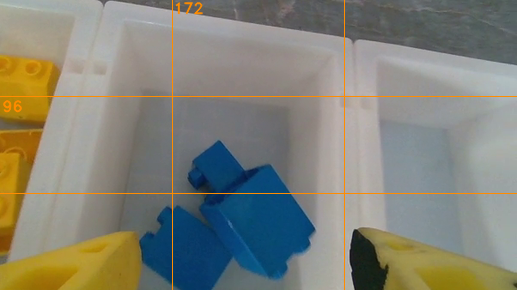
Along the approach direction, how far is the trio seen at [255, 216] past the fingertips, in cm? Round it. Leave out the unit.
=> 4
